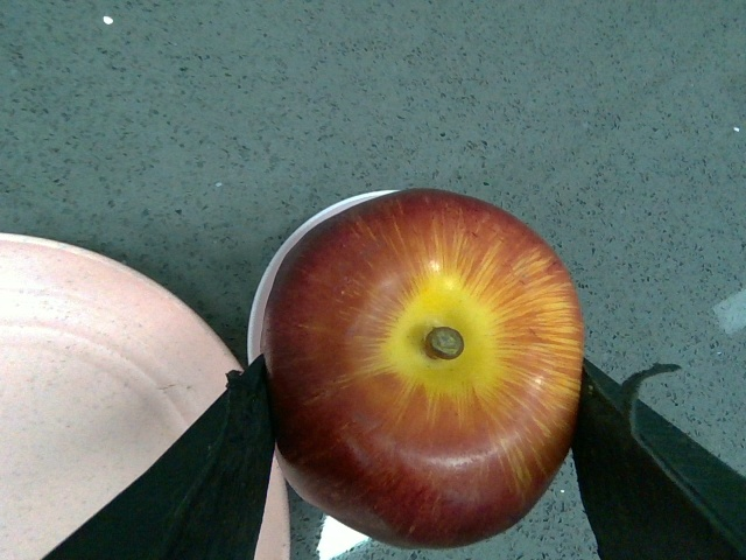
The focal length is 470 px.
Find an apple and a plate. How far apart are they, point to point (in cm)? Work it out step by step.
Apple: pixel (423, 327), depth ≈ 8.7 cm
Plate: pixel (112, 366), depth ≈ 18.2 cm
Offset across the image ≈ 11.5 cm
Depth offset = 18.2 − 8.7 = 9.5 cm
Distance = √(offset across the image² + depth offset²) = √(11.5² + 9.5²) = 14.9 cm
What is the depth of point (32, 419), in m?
0.175
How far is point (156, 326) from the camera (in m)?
0.179
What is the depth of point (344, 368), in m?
0.085
